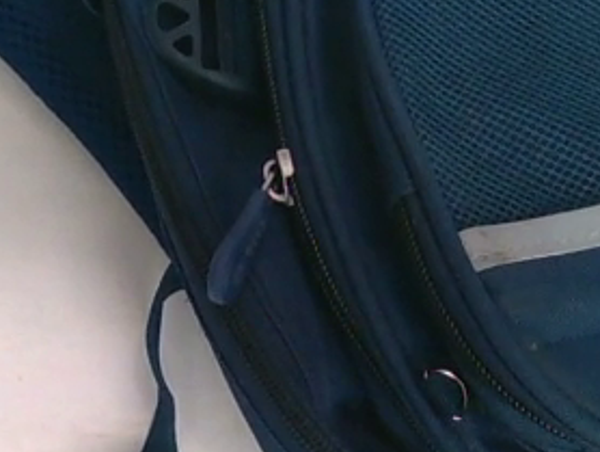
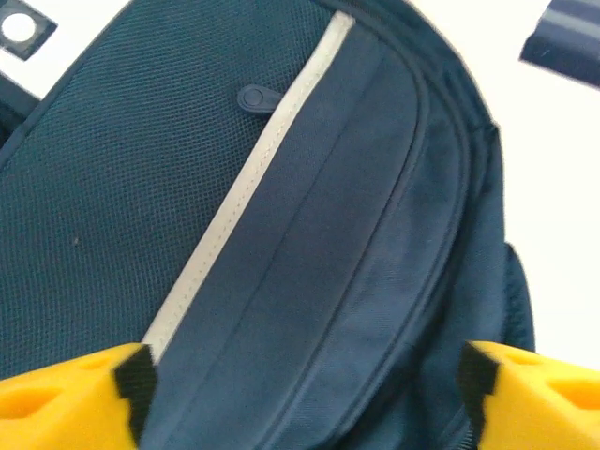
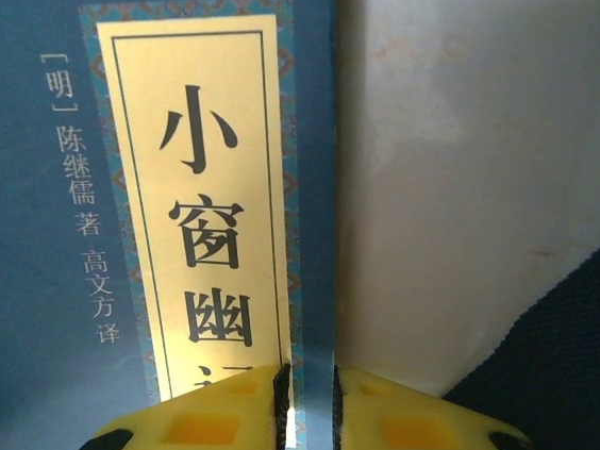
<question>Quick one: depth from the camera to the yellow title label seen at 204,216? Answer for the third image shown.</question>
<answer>7.4cm.</answer>
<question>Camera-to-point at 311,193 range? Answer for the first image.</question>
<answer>19.5cm.</answer>
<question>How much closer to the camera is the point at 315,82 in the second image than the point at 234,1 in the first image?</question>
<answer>5.1cm.</answer>
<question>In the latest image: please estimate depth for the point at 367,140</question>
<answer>7.1cm.</answer>
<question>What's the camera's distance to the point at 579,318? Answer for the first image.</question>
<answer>18.5cm.</answer>
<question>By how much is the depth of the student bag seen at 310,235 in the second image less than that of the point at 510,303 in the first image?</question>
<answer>2.8cm.</answer>
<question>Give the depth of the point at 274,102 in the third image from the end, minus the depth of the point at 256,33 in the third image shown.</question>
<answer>14.3cm.</answer>
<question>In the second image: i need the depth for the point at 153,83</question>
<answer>16.7cm.</answer>
